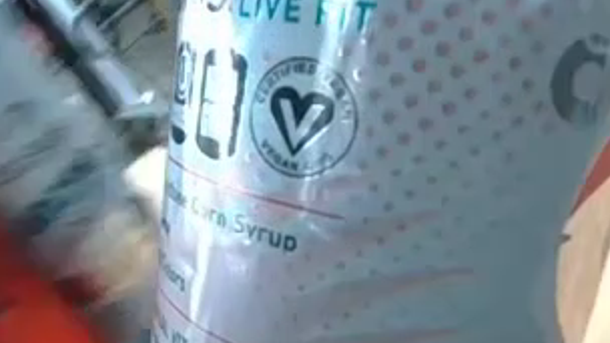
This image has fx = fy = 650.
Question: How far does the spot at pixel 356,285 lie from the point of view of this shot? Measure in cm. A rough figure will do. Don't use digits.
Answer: six centimetres

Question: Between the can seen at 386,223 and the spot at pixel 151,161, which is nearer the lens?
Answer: the can seen at 386,223

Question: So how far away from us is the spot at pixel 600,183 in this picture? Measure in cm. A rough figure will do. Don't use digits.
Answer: seven centimetres

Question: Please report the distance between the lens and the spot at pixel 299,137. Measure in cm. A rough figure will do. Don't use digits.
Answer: six centimetres

